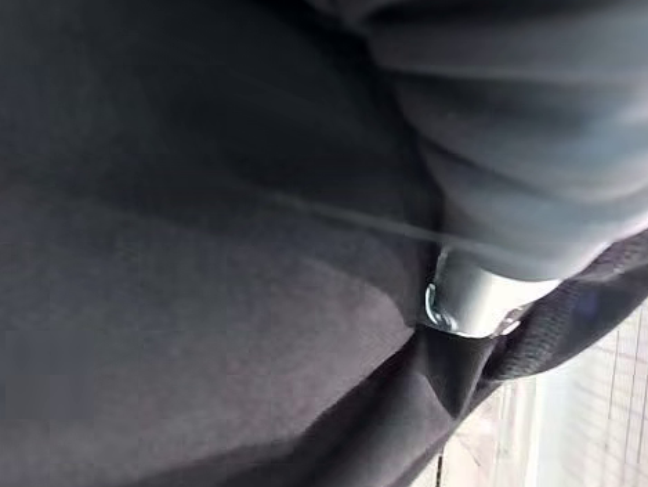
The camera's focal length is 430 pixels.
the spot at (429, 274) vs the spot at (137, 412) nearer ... the spot at (137, 412)
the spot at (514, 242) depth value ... 7.0 centimetres
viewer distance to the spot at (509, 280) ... 7.5 centimetres
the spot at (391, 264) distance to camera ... 8.1 centimetres
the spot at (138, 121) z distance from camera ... 6.9 centimetres
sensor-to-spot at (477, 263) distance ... 7.6 centimetres
